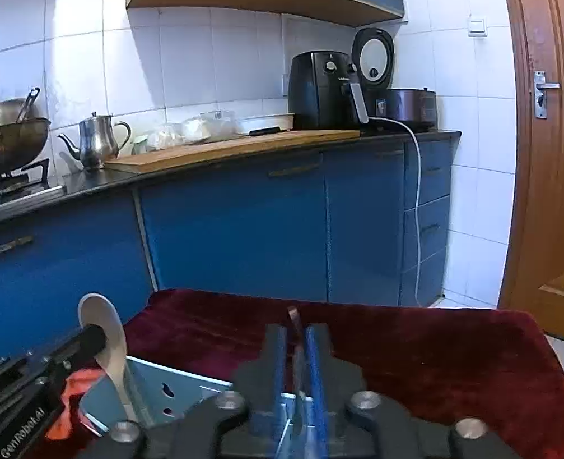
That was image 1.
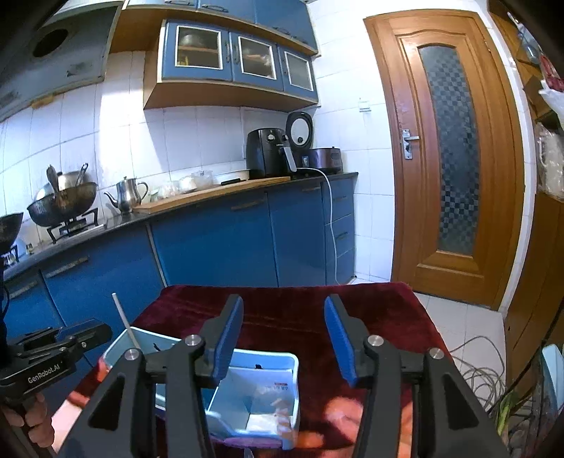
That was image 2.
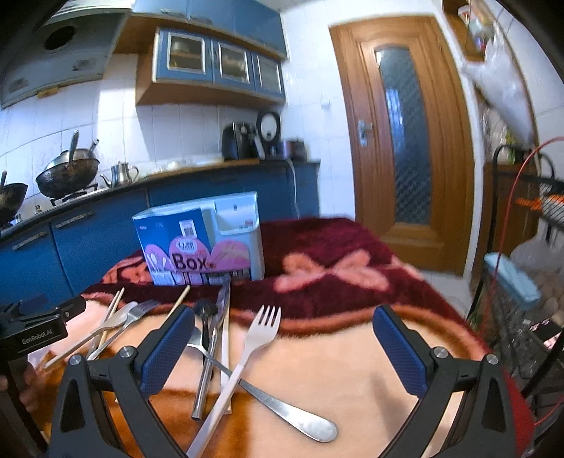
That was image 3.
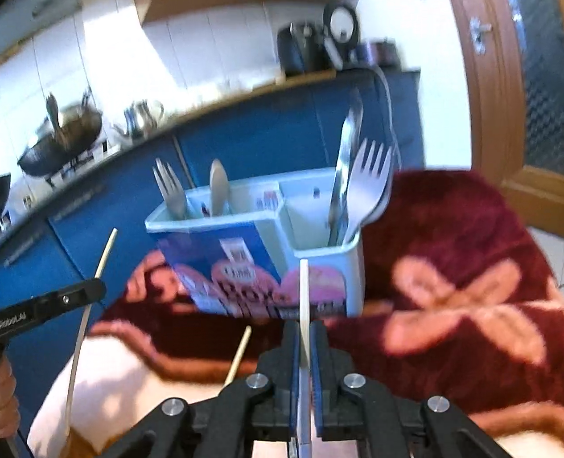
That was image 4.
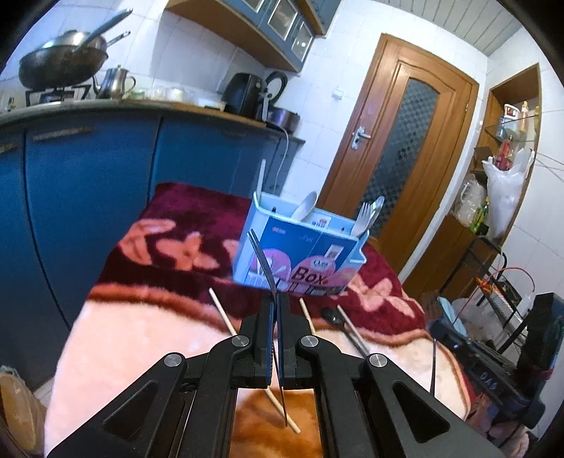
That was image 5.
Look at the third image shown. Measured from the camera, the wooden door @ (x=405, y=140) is 1109 millimetres away.
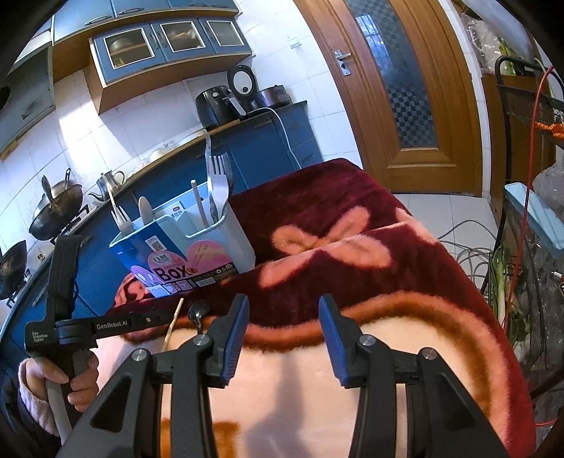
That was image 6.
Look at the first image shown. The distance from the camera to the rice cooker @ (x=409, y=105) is 1174 millimetres.
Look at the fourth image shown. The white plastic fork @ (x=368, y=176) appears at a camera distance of 185 millimetres.
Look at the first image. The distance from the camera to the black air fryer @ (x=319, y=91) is 1052 millimetres.
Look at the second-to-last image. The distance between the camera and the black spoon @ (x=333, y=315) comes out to 286 millimetres.
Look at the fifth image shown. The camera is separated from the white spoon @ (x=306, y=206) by 293 millimetres.
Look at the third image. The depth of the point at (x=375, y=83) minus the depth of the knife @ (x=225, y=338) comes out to 869 millimetres.
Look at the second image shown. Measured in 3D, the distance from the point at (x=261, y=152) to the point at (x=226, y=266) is 632 millimetres.
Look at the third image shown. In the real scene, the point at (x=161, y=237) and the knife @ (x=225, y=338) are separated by 171 millimetres, point to point.
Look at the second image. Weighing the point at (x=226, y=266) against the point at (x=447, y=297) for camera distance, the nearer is the point at (x=226, y=266).
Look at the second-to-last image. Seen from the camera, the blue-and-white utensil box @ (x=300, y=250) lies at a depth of 267 millimetres.
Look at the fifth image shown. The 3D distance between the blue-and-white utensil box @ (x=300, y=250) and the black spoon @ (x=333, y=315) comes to 108 millimetres.
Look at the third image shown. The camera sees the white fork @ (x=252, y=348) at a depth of 166 millimetres.
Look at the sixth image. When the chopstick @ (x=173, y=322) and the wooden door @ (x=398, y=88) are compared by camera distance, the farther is the wooden door.
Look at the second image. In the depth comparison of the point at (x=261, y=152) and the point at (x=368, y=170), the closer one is the point at (x=261, y=152).
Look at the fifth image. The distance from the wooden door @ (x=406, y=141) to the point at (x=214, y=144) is 1294 millimetres.
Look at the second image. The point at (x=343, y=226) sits 1332 millimetres from the camera.
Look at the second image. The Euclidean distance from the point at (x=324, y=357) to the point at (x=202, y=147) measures 1197 millimetres.
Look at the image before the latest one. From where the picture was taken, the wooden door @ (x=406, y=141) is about 1224 millimetres away.
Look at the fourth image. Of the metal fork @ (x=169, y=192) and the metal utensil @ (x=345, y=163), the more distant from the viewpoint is the metal fork.
